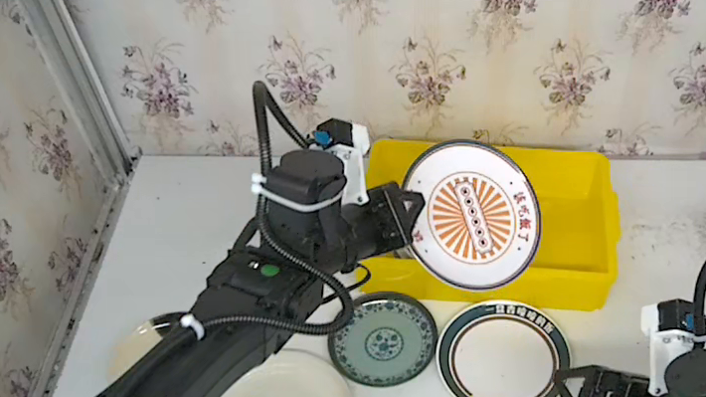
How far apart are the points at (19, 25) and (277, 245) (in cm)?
64.5
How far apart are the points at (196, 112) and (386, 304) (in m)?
0.484
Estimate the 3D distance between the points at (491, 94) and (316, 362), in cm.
52.8
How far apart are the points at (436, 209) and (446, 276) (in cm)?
8.0
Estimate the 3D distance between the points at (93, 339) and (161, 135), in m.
0.384
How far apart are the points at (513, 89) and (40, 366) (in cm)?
82.2
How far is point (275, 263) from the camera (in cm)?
62.9
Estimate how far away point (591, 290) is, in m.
1.041
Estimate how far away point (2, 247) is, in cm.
95.6
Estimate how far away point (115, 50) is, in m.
1.147
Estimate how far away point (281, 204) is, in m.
0.620
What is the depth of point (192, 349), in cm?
52.6
